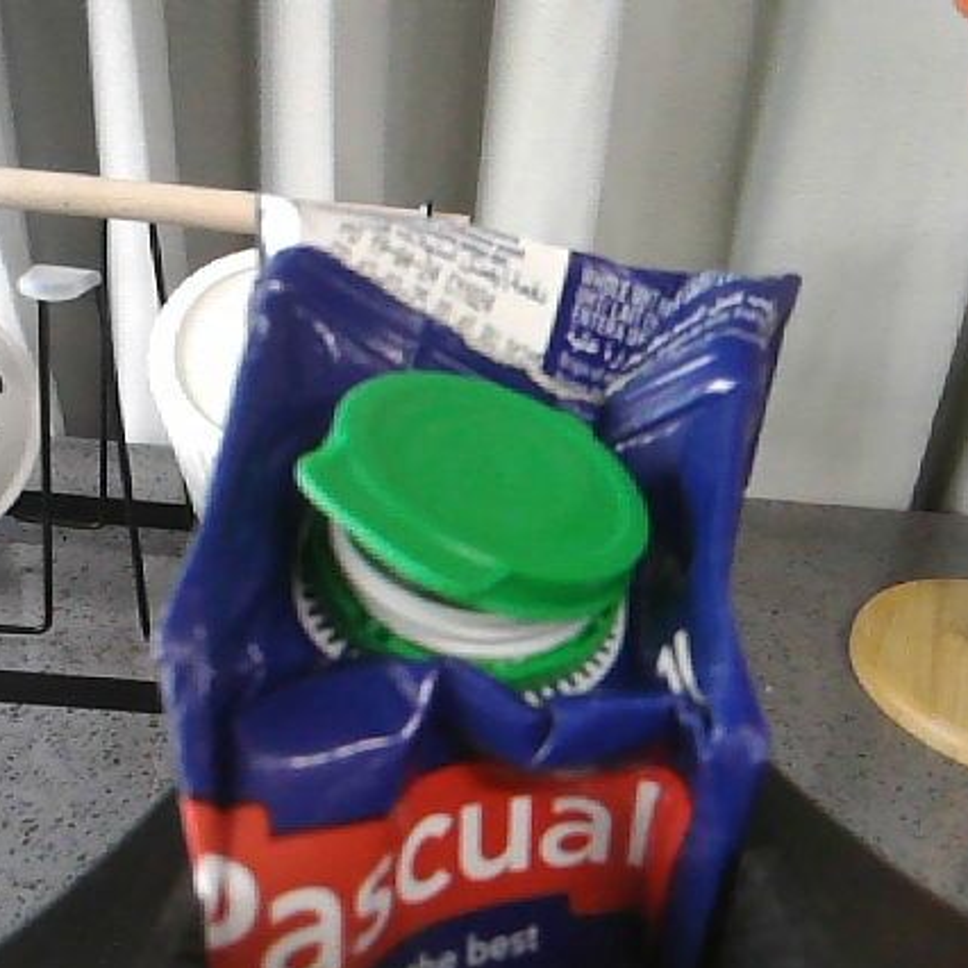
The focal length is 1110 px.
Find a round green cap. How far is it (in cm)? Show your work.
Position in the image: (478, 489)
Endpoints: (330, 429), (634, 562)
Span in pixels = √((634 − 330)² + (562 − 429)²) = 332 px
Real span ≈ 2.5 cm
Depth = focal length × real span ÷ span in pixels = 1110 × 2.5 ÷ 332 = 8.4 cm
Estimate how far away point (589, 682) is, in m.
0.088
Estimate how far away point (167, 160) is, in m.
0.514
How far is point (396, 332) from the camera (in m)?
0.098
